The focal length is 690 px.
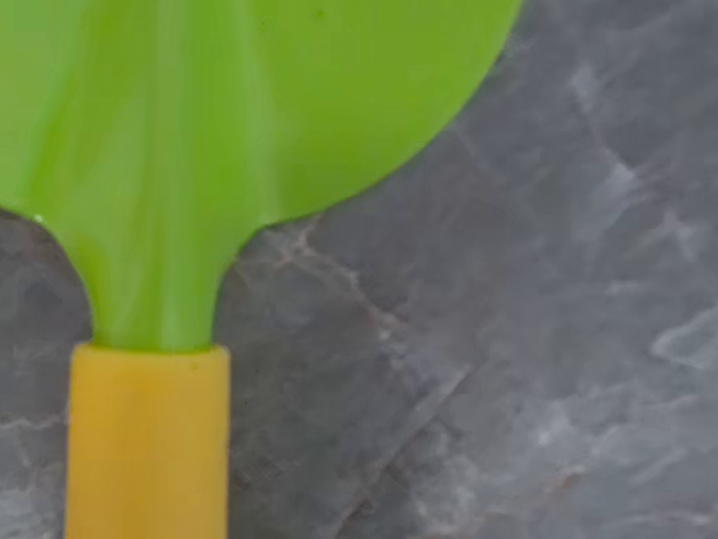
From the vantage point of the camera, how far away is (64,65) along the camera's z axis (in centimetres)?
6.9

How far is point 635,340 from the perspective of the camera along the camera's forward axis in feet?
0.310

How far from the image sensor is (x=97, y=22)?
69 millimetres

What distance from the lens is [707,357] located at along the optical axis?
96 mm

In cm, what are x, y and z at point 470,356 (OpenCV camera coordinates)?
(1.2, 1.0, 9.1)

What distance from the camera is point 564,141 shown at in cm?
8.9

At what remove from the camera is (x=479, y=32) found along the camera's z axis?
79 mm

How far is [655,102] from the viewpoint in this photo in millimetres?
91

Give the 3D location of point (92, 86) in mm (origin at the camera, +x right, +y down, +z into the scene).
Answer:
(-27, -18, 69)

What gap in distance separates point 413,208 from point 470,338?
0.016 meters

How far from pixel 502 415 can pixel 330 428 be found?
0.020 m

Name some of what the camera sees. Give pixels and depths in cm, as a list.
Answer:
- grey table (708, 411): 9.7 cm
- green shovel (161, 4): 7.0 cm

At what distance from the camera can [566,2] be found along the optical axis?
0.286 feet
